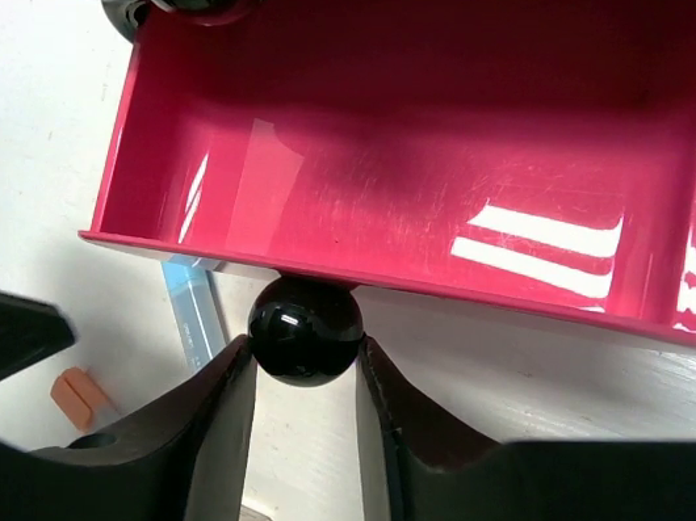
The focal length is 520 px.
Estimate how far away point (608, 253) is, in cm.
12.1
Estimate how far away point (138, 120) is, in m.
0.177
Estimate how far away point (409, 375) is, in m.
0.219
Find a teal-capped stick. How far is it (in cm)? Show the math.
Location: (187, 278)
Edge pixels: (176, 317), (214, 307)
Size in the image = √((214 − 176)² + (317 − 307)²) = 39 px
Real size ≈ 2.2 cm
Distance from the camera = focal length × real size / size in the image = 520 × 2.2 / 39 = 29.3 cm
